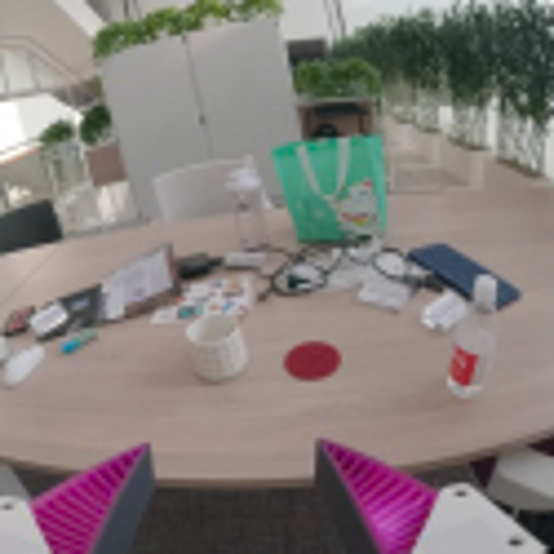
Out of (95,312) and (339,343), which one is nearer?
(339,343)

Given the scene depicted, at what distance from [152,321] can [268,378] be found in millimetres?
312

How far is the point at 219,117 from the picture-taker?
2.947 metres

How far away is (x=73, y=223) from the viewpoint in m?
3.724

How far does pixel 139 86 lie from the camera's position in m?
2.783

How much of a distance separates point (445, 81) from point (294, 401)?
3950mm

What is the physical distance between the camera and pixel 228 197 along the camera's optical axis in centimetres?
143.1

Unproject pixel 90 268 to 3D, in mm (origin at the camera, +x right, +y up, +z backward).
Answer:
(-553, 32, -1066)

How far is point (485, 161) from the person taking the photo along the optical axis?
9.449ft

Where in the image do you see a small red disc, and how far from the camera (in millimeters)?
(312, 361), 602 millimeters

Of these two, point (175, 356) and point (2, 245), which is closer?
point (175, 356)

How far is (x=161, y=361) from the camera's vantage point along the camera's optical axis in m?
0.645

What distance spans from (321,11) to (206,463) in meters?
7.085

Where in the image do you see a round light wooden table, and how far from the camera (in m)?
[401, 392], 0.519 m

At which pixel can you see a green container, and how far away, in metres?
(330, 197), 0.915 metres

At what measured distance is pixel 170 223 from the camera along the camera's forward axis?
1307mm

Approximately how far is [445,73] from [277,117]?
193.4 centimetres

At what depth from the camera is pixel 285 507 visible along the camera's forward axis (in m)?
1.268

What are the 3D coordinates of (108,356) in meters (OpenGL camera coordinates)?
(-0.316, -0.149, -0.671)

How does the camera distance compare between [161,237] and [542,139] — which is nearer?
[161,237]
